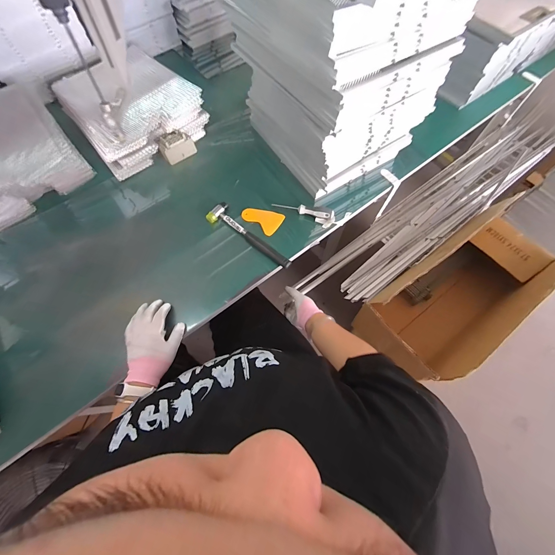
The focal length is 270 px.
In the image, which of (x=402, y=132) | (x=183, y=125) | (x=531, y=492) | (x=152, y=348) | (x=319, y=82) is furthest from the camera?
(x=531, y=492)

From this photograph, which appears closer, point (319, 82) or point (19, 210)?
point (319, 82)

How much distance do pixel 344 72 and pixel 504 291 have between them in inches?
34.80

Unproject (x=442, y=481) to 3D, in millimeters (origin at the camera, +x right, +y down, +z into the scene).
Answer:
(117, 145, 189)

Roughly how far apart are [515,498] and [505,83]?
1.616 metres

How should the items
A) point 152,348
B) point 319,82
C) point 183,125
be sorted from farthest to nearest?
point 183,125 > point 152,348 > point 319,82

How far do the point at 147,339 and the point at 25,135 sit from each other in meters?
0.540

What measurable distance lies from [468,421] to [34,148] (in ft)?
6.145

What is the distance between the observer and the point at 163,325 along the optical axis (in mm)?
539

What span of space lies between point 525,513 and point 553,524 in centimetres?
9.0

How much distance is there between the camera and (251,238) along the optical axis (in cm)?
64.5

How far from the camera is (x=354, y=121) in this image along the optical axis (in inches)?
19.03

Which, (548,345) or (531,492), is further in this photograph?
(548,345)

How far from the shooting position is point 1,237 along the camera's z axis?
0.694 metres

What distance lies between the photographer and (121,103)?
13.96 inches

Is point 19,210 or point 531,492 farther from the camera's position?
point 531,492

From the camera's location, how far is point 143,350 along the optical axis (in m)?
0.512

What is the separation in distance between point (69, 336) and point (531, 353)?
2.095 metres

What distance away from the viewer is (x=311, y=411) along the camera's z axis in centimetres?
27.7

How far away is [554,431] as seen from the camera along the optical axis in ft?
3.785

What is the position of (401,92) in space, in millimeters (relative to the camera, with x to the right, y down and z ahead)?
(225, -335, 483)

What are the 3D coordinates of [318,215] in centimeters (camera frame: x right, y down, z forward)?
(10.2, -15.5, 66.6)

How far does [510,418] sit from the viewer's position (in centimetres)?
115.6
